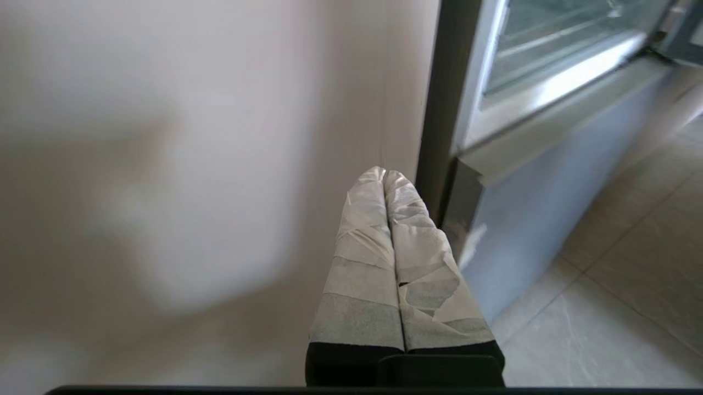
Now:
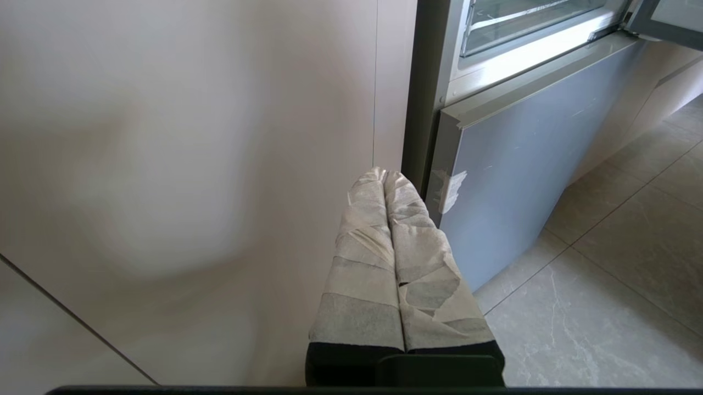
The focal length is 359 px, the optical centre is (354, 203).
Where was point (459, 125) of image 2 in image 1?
[480, 179]
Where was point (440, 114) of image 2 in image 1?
[458, 163]
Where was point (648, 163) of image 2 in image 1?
[662, 180]
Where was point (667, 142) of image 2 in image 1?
[679, 156]
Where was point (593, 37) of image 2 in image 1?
[622, 61]
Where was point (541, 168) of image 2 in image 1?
[562, 204]
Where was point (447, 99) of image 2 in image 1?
[465, 144]
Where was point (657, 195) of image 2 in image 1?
[673, 215]
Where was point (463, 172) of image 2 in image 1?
[482, 225]
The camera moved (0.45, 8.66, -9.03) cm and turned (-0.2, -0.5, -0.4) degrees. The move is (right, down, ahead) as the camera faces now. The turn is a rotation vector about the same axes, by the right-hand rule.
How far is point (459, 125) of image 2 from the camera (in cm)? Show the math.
Match in image 1: (480, 179)
Lens distortion: small
With the camera's turn undone = (480, 179) rotated by (0.2, 0.5, 0.4) degrees = (484, 179)
Parallax in y = 179 - 125 = 54 px
Pixels from centre = 179 - 203 = -24 px
Depth = (focal length × move down - pixels from centre × move ahead) / parallax = (359 × 8.66 - (-24) × (-9.03)) / 54 = (3108.94 - 216.72) / 54 = 2892.22 / 54 = 53.6 cm
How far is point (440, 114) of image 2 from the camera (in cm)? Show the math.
Match in image 1: (458, 163)
Lens distortion: small
With the camera's turn undone = (458, 163) rotated by (0.2, 0.5, 0.4) degrees = (462, 162)
Parallax in y = 162 - 114 = 48 px
Pixels from centre = 162 - 203 = -41 px
Depth = (focal length × move down - pixels from centre × move ahead) / parallax = (359 × 8.66 - (-41) × (-9.03)) / 48 = (3108.94 - 370.23) / 48 = 2738.71 / 48 = 57.1 cm
